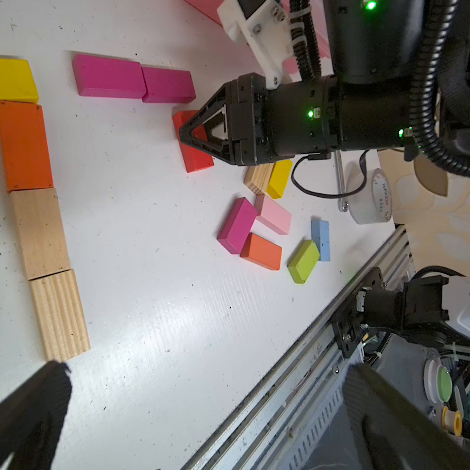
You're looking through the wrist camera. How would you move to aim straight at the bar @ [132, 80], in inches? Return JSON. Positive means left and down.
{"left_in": 2.8, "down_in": -2.8}
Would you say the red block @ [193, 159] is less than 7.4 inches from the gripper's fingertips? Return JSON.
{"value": false}
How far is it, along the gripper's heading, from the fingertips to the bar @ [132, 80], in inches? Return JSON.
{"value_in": 9.0}
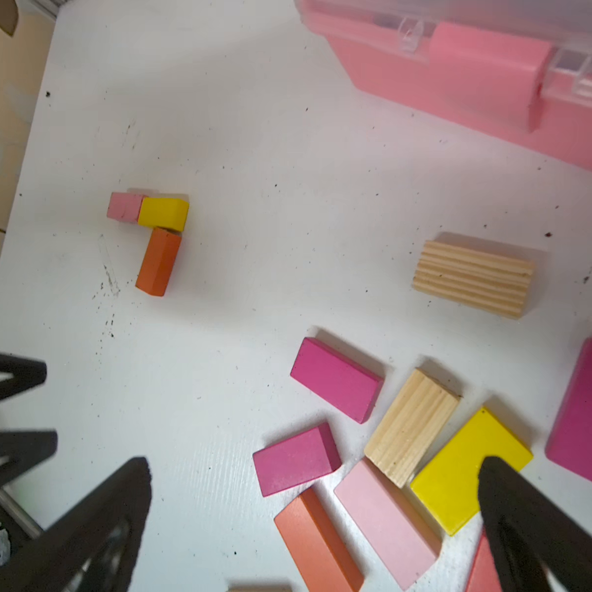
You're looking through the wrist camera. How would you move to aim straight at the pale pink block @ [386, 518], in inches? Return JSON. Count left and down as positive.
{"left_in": -1.8, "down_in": 4.3}
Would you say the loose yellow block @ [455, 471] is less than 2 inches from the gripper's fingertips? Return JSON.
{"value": false}
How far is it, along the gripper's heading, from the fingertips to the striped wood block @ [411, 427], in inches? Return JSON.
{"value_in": 3.1}
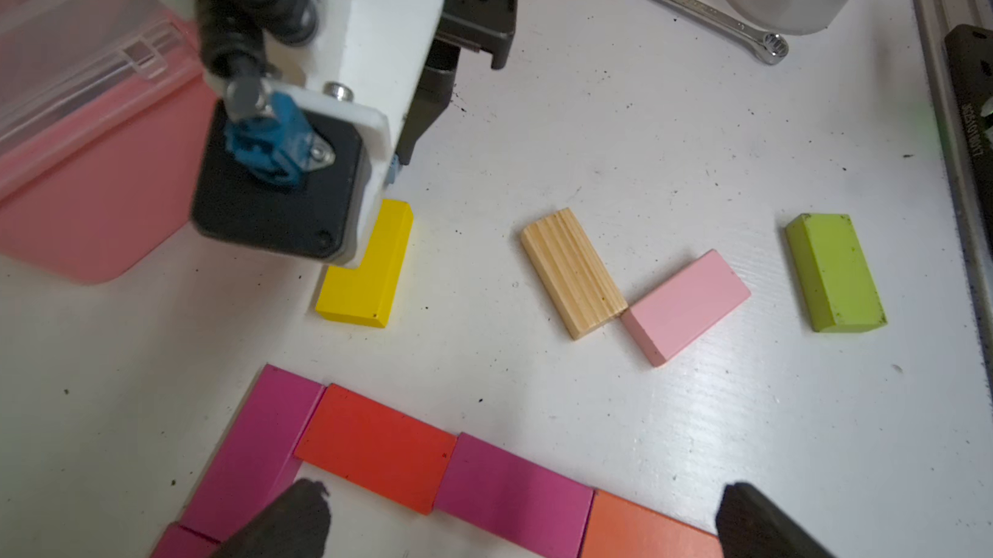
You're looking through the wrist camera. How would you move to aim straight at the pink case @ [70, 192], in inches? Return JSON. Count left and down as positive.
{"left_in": 7.0, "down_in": -1.6}
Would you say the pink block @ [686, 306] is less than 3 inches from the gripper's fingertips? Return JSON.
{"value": false}
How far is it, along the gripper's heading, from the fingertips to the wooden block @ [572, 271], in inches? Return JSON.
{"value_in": 4.6}
